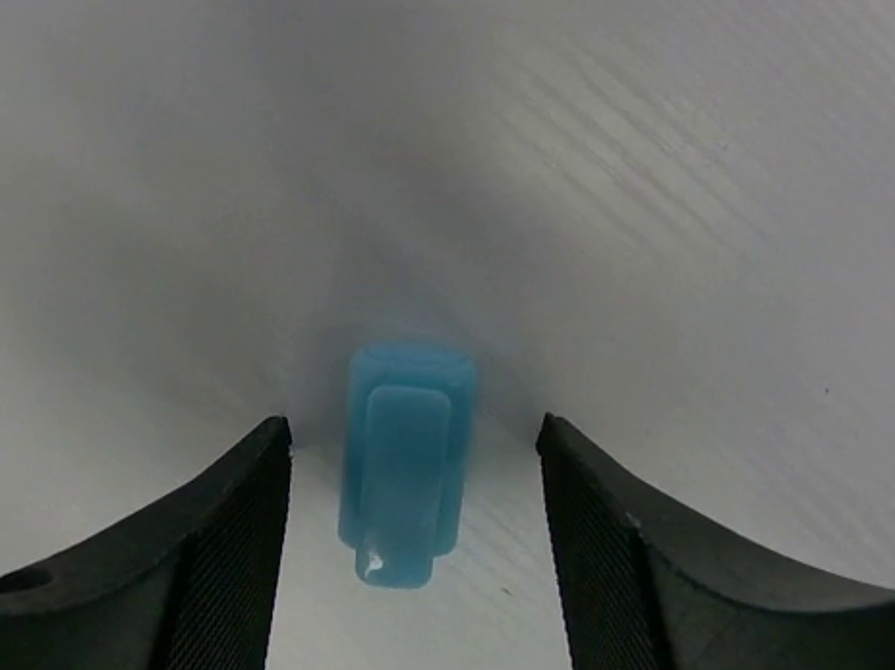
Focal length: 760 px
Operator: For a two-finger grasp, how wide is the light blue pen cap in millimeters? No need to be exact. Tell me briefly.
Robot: Around 22 millimeters across.
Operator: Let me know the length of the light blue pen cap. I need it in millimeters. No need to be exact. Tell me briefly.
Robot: 46 millimeters.
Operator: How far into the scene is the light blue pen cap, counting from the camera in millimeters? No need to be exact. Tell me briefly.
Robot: The light blue pen cap sits about 133 millimeters away.
